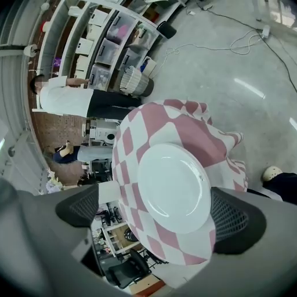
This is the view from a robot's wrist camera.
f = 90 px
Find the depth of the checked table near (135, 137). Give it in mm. 215 mm
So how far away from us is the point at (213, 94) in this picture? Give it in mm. 554 mm
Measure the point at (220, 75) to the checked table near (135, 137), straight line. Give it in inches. 35.2 in
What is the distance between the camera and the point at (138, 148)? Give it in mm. 203 mm
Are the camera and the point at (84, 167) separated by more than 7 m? no
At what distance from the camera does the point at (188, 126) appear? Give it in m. 0.107 m
